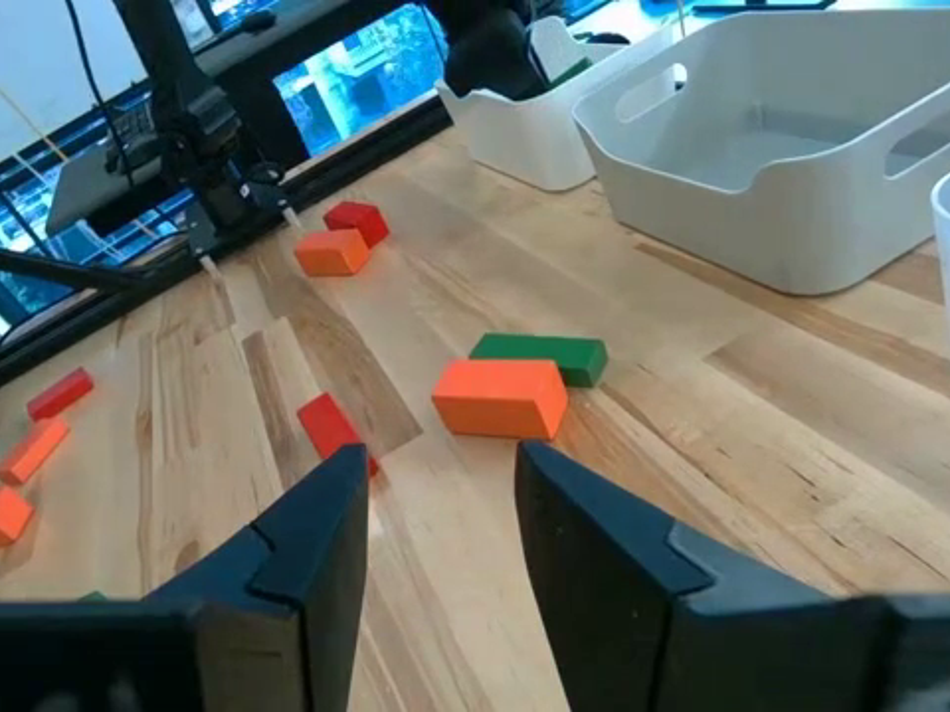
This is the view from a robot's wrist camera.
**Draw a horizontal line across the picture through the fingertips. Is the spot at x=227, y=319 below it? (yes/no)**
No.

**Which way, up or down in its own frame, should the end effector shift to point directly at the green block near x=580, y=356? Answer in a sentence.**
In the gripper frame, pointing straight at the green block near x=580, y=356 requires the gripper to move down.

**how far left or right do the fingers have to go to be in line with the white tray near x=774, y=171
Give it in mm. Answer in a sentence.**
Lining my fingers up with the white tray near x=774, y=171 takes a sideways move of 158 mm right.

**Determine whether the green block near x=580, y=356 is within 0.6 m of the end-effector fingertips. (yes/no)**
Yes.

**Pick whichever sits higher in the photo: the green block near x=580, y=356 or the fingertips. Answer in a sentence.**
In the photo, the green block near x=580, y=356 appears higher than the fingertips.

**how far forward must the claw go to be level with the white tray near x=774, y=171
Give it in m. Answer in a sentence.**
Along where the gripper points, the separation between its tips and the white tray near x=774, y=171 is 0.19 m.

